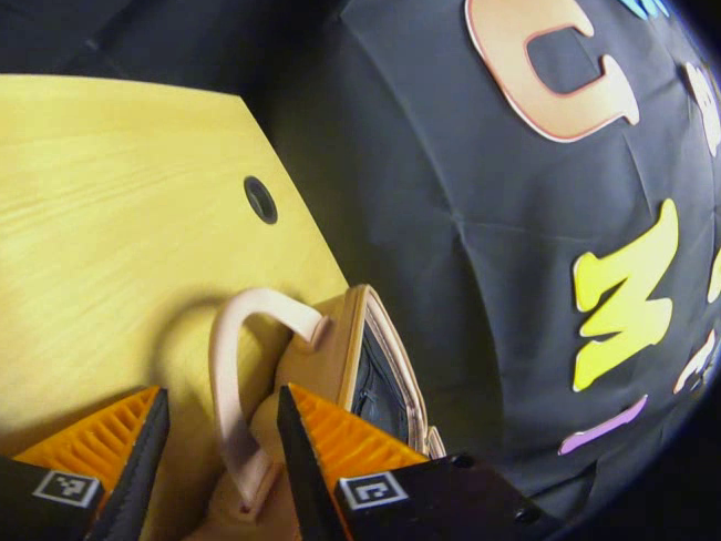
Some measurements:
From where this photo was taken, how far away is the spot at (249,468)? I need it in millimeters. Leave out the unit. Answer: 118
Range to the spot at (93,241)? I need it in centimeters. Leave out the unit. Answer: 12.0
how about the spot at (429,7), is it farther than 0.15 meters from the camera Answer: Yes
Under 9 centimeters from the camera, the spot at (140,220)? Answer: No
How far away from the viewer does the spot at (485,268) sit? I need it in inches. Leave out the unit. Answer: 18.6
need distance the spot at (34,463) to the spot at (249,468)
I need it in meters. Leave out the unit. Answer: 0.085
